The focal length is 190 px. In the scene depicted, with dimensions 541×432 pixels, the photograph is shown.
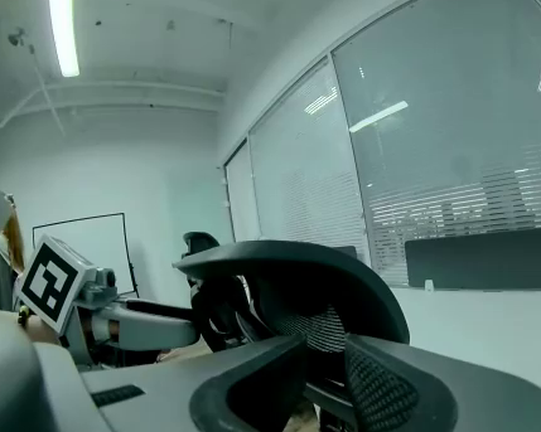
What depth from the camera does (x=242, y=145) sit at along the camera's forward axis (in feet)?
7.968

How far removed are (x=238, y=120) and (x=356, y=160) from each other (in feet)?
6.272

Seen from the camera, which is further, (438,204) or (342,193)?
(342,193)

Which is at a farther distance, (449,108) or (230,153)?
(230,153)

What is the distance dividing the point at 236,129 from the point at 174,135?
1158 mm

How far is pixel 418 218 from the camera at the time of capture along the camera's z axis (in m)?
0.723

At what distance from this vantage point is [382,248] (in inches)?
35.10

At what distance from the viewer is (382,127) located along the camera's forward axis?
869 mm

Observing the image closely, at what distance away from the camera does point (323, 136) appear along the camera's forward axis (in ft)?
4.088

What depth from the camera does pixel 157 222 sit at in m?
2.640

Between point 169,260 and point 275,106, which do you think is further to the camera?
point 169,260

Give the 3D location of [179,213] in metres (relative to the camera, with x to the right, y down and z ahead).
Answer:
(-1.304, -0.053, 2.769)

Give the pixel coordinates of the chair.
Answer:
(328, 334)

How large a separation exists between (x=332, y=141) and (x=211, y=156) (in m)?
2.384

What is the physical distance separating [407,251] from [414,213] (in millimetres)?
193

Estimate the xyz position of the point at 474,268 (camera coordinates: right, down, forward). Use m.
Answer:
(0.829, 0.202, 0.476)

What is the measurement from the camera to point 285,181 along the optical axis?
5.375 ft

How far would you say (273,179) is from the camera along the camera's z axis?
1.809 metres
